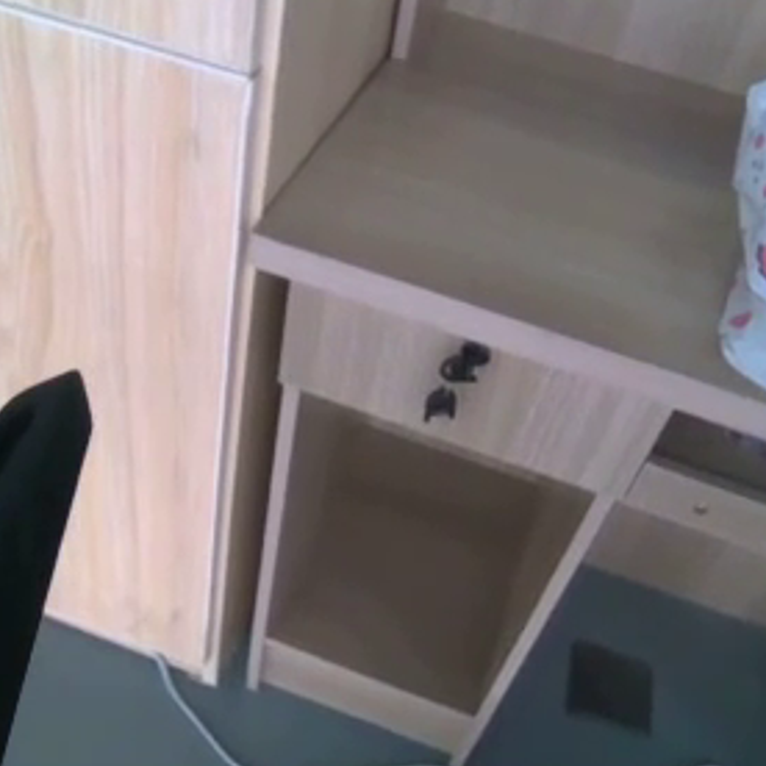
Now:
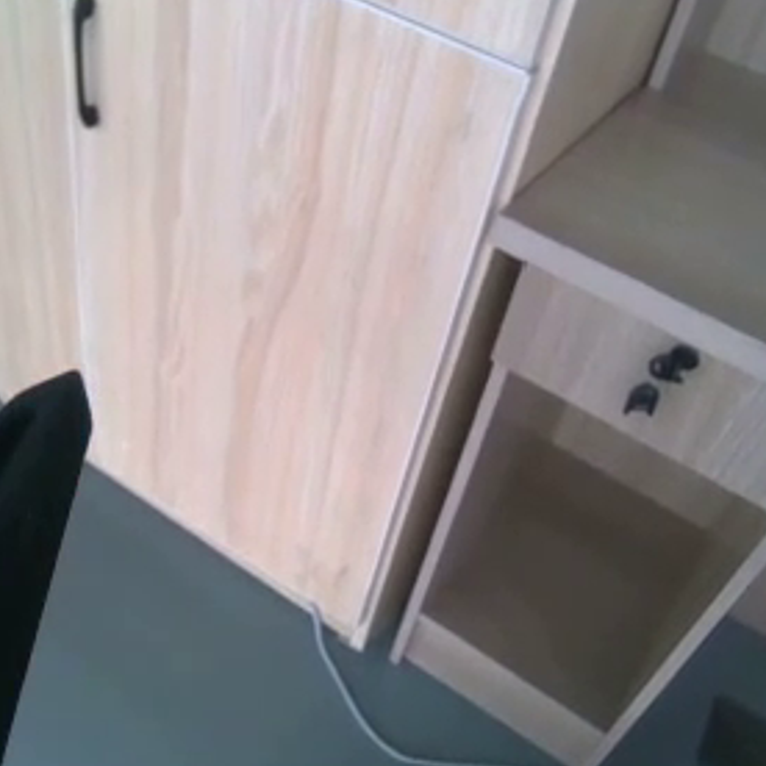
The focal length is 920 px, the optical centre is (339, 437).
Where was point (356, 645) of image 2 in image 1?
[208, 680]
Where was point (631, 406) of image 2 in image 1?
[431, 412]
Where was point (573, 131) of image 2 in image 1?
[318, 124]
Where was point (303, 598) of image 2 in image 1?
[142, 646]
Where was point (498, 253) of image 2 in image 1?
[260, 274]
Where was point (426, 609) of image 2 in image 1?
[271, 633]
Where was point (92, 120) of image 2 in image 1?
out of view
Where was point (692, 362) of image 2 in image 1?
[482, 358]
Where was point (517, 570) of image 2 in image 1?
[358, 567]
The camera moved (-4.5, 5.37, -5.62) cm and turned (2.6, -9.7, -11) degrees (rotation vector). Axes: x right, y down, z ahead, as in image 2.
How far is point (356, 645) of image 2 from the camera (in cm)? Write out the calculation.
Match in image 1: (208, 680)
Lens distortion: small
Without the rotation = (208, 680) rotated by (-2.6, 9.7, 11) degrees = (315, 707)
Shift in y = 707 - 645 = 62 px
Pixels from centre = 707 - 437 = 270 px
Depth = (focal length * move down - pixels from centre * move ahead) / shift = (920 * 5.37 - 270 * (-5.62)) / 62 = (4940.4 - (-1517.4)) / 62 = 6457.8 / 62 = 104.2 cm
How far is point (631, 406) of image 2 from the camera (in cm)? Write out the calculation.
Match in image 1: (431, 412)
Lens distortion: small
Without the rotation = (431, 412) rotated by (-2.6, 9.7, 11) degrees = (591, 487)
Shift in y = 487 - 406 = 81 px
Pixels from centre = 487 - 437 = 50 px
Depth = (focal length * move down - pixels from centre * move ahead) / shift = (920 * 5.37 - 50 * (-5.62)) / 81 = (4940.4 - (-281)) / 81 = 5221.4 / 81 = 64.5 cm
